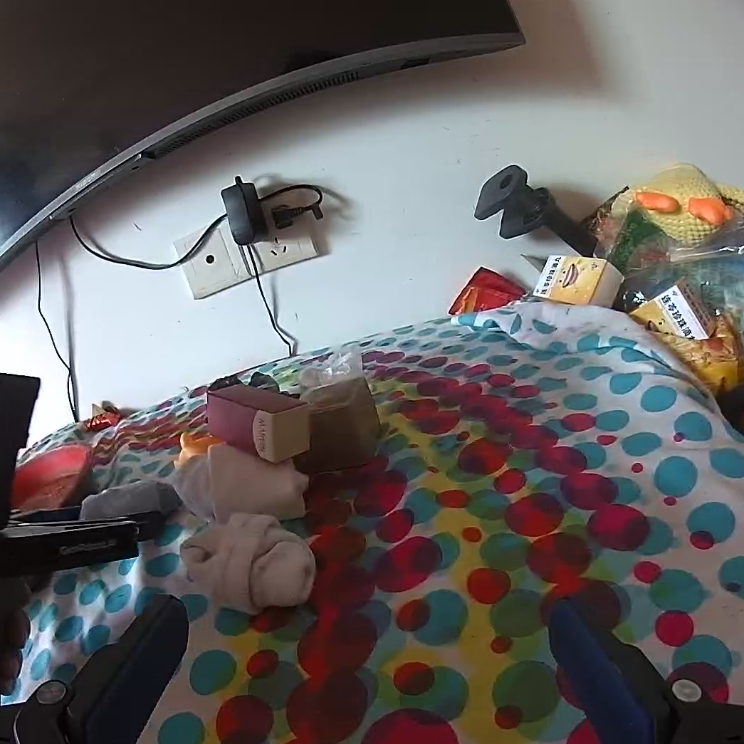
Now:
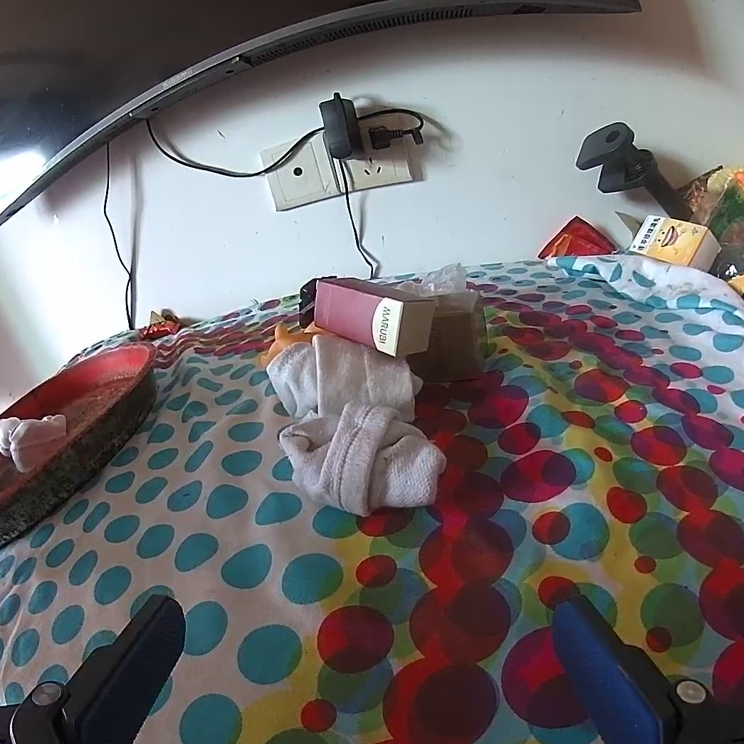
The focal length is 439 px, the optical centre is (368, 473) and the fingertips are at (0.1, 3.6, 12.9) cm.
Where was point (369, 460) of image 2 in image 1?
[245, 569]
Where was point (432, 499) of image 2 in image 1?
[305, 598]
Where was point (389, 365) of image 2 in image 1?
[272, 469]
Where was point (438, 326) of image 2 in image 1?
[321, 421]
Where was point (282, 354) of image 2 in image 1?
[183, 465]
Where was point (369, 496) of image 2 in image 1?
[252, 599]
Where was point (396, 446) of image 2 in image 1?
[269, 553]
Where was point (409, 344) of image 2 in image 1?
[287, 449]
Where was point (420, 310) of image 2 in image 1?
[293, 416]
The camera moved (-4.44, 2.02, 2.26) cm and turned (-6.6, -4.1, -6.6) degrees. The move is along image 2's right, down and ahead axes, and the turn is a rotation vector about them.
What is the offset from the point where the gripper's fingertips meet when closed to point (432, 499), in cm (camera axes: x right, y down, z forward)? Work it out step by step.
Same point in image 1: (305, 598)
Lens distortion: small
With the camera's turn undone = (305, 598) rotated by (6.6, 4.1, 6.6) degrees = (327, 538)
Disparity in x = 327 - 432 = -105 px
Pixels from centre = 327 - 368 = -41 px
Depth = (focal length * move right - pixels from centre * move ahead) / disparity = (439 * (-4.44) - (-41) * 2.26) / (-105) = (-1949.16 - (-92.66)) / (-105) = -1856.5 / (-105) = 17.7 cm
Right of the camera = (x - centre x) * depth / focal length = (432 - 368) * 17.7 / 439 = 2.6 cm
Down from the camera = (y - centre y) * depth / focal length = (499 - 473) * 17.7 / 439 = 1.0 cm
From the fingertips = (right, down, depth) - fingertips = (2.6, 1.0, 17.7) - (0.1, 3.6, 12.9) = (2.5, -2.6, 4.8) cm
Between the fingers? no
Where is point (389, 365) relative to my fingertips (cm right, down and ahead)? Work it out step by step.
Same point in image 1: (272, 469)
Lens distortion: small
With the camera's turn undone = (272, 469) rotated by (6.6, 4.1, 6.6) degrees = (308, 409)
Disparity in x = 308 - 389 = -81 px
Pixels from centre = 308 - 368 = -60 px
Depth = (focal length * move right - pixels from centre * move ahead) / disparity = (439 * (-4.44) - (-60) * 2.26) / (-81) = (-1949.16 - (-135.6)) / (-81) = -1813.56 / (-81) = 22.4 cm
Right of the camera = (x - centre x) * depth / focal length = (389 - 368) * 22.4 / 439 = 1.1 cm
Down from the camera = (y - centre y) * depth / focal length = (365 - 473) * 22.4 / 439 = -5.5 cm
From the fingertips = (right, down, depth) - fingertips = (1.1, -5.5, 22.4) - (0.1, 3.6, 12.9) = (1.0, -9.1, 9.5) cm
Between the fingers? no
